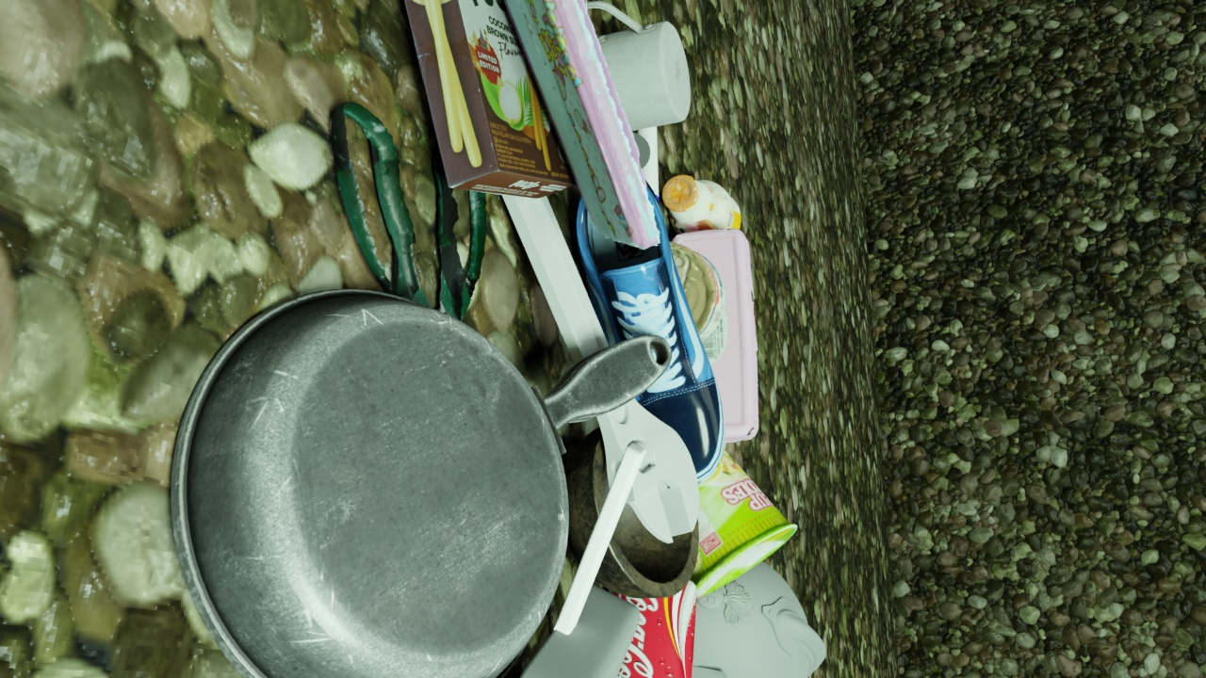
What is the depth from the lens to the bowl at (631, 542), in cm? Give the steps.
Edge pixels: (567, 452), (690, 579)
True span across the line of sight ~ 12.0 cm
Span in pixels = sqrt((690 - 567)**2 + (579 - 452)**2) = 177 px
Focal length ~ 860 px
Depth = focal length * true span / span in pixels = 860 * 12.0 / 177 = 58.3 cm
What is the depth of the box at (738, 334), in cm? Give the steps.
Edge pixels: (700, 230), (754, 436)
True span across the line of sight ~ 20.5 cm
Span in pixels = sqrt((754 - 700)**2 + (436 - 230)**2) = 213 px
Depth = focal length * true span / span in pixels = 860 * 20.5 / 213 = 82.8 cm
